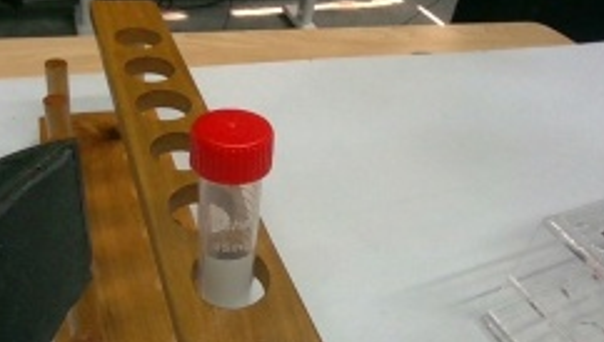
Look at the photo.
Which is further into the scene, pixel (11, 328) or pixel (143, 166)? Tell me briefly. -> Pixel (143, 166) is more distant.
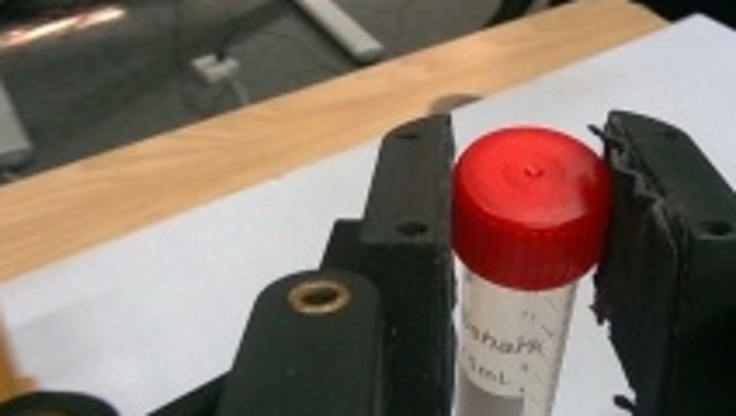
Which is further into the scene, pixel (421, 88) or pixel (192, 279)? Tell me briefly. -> Pixel (421, 88) is more distant.
